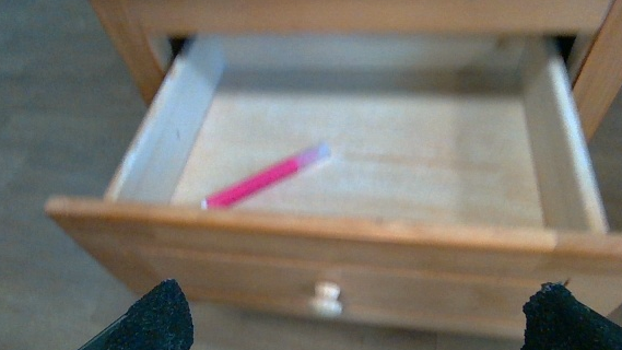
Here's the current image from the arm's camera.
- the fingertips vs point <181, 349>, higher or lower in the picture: Higher.
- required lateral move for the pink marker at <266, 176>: Left.
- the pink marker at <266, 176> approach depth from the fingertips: 29.2 cm.
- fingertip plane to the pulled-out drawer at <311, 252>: 14.2 cm.
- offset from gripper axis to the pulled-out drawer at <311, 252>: Left 0.9 cm / down 9.6 cm.
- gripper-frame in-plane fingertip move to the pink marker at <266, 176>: Left 5.2 cm / down 12.1 cm.
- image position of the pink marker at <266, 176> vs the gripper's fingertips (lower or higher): Higher.
